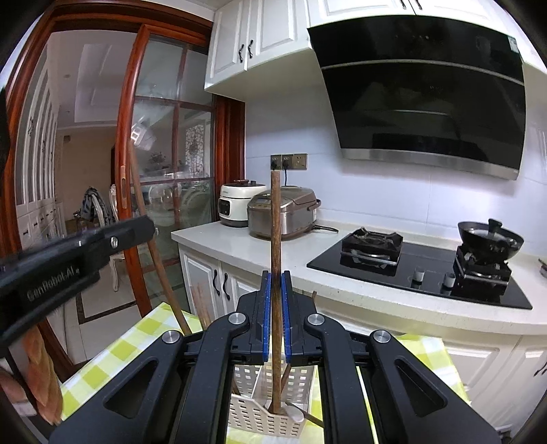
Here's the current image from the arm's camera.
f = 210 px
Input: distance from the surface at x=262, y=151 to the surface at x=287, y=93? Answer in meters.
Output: approx 0.419 meters
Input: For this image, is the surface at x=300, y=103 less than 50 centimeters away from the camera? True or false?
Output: false
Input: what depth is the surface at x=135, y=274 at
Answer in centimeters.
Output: The camera is 97.7 centimeters from the surface at x=135, y=274.
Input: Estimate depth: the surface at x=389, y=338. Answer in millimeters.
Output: 63 millimeters, roughly.
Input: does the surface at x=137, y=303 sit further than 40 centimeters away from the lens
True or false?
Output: true
